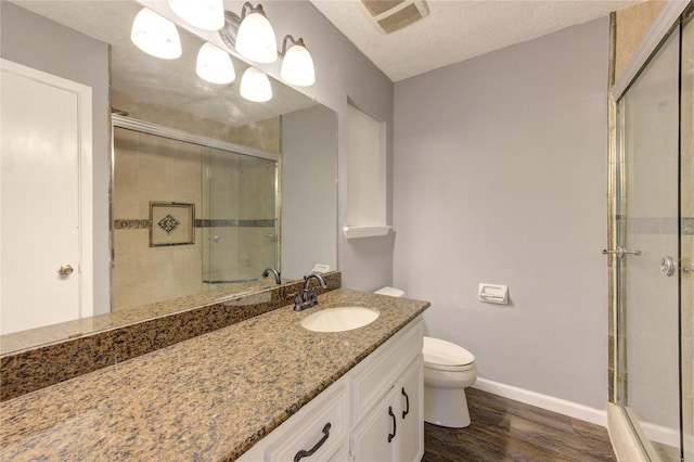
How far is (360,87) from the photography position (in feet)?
6.67

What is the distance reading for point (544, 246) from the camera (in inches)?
74.4

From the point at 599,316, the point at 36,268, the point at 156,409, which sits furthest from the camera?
the point at 599,316

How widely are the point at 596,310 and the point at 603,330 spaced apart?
0.38ft

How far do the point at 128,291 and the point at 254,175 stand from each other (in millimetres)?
690

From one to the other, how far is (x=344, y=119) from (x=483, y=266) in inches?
55.5

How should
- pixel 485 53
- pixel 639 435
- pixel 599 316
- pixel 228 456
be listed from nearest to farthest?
1. pixel 228 456
2. pixel 639 435
3. pixel 599 316
4. pixel 485 53

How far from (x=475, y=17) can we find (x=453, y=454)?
2.44m

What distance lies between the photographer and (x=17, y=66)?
675mm

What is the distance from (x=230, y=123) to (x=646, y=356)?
2288 mm

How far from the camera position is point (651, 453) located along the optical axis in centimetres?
130

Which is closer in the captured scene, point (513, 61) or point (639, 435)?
point (639, 435)

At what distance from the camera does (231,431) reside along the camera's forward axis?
0.54 m

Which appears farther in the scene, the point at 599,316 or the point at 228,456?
the point at 599,316

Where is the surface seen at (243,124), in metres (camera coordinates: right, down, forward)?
(-0.46, -0.47, 1.29)

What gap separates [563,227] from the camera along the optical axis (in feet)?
6.02

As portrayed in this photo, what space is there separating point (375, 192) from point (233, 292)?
4.88 ft

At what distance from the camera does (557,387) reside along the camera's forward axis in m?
1.86

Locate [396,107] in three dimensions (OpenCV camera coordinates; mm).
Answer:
(420, -1047, 2469)

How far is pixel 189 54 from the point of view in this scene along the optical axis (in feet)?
3.46

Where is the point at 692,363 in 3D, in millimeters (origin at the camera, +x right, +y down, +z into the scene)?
(1335, 514, 1122)

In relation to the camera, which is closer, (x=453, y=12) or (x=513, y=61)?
(x=453, y=12)

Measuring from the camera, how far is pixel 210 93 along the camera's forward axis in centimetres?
115
